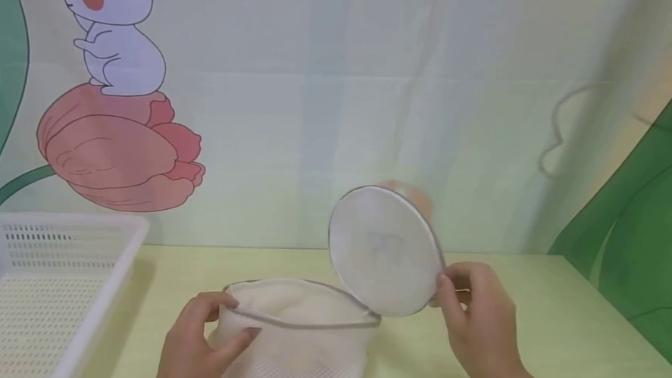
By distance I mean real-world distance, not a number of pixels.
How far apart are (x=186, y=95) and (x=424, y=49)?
330 millimetres

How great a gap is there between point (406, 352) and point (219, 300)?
0.273 meters

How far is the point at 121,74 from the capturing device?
0.506 m

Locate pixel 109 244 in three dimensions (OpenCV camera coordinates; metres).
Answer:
(-0.357, 0.096, 0.585)

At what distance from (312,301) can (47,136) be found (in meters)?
0.458

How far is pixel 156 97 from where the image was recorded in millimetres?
528

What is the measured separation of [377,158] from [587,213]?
386mm

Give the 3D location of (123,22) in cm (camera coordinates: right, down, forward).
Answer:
(-26.1, -22.7, 47.0)

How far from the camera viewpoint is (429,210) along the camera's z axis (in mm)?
685

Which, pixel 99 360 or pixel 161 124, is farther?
pixel 161 124

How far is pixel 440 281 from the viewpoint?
394mm

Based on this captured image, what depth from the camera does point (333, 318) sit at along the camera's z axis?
18.03 inches

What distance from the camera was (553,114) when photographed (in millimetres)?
614

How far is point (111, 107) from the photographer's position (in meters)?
0.528

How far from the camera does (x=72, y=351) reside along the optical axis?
0.341 m

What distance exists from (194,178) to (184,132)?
3.29 inches

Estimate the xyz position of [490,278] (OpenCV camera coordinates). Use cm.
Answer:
(14.1, 9.2, 37.0)

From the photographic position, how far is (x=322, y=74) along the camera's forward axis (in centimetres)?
54.8

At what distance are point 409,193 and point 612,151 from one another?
12.14 inches
